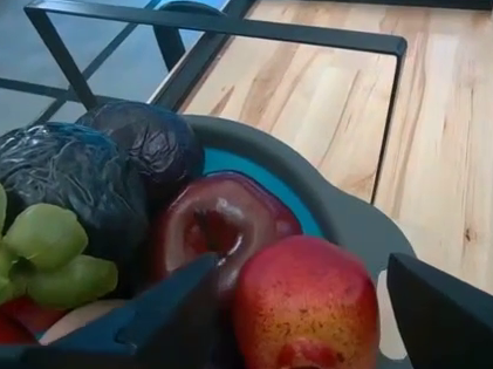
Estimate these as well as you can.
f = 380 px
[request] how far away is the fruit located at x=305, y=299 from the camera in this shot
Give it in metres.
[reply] approx. 0.097 meters
